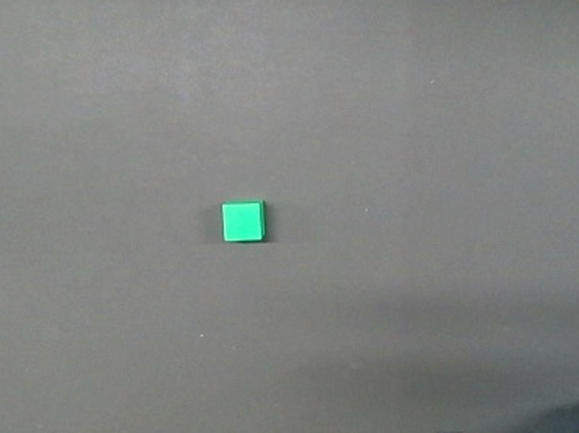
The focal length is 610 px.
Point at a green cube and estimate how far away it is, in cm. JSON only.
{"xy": [241, 216], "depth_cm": 56.9}
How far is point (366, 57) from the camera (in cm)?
57.2
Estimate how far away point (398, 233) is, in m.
0.60
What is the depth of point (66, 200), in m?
0.61
